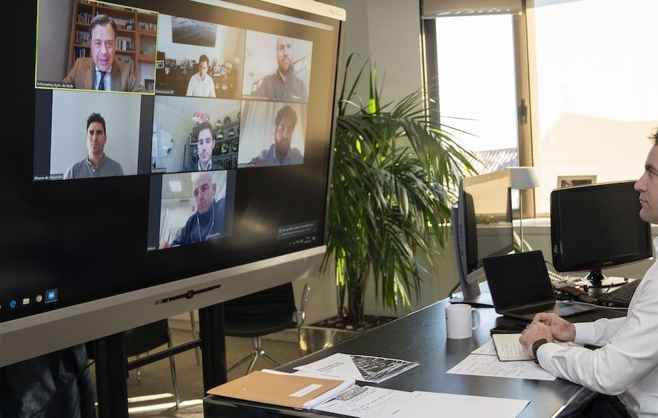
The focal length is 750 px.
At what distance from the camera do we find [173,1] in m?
2.23

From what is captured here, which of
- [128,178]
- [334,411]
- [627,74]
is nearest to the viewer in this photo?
[334,411]

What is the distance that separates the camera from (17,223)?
189 centimetres

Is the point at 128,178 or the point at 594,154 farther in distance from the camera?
the point at 594,154

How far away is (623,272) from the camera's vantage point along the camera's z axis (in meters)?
5.57

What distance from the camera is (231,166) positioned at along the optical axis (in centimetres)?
254

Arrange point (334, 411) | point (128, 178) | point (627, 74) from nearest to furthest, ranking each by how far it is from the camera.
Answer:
point (334, 411) → point (128, 178) → point (627, 74)

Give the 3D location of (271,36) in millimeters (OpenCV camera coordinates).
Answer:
(-202, -613, 2652)

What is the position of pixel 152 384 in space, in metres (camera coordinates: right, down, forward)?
(-1.22, 1.21, 5.30)

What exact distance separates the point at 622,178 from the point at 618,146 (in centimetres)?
26

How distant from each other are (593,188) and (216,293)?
6.25 feet

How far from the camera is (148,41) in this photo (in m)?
2.16

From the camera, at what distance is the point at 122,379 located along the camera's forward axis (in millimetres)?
2309

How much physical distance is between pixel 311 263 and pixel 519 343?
3.42 ft

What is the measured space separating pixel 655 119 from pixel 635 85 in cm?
31

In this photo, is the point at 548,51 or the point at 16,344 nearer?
the point at 16,344

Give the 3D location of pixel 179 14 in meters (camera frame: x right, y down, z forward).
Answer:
(-0.45, -0.58, 2.25)

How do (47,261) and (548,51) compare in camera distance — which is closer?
(47,261)

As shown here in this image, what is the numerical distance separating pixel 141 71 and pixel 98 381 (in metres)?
0.93

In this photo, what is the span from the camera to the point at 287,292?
4.98m

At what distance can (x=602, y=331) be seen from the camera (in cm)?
232

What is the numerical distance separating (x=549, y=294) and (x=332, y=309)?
3.61 m

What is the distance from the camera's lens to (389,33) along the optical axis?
6210mm
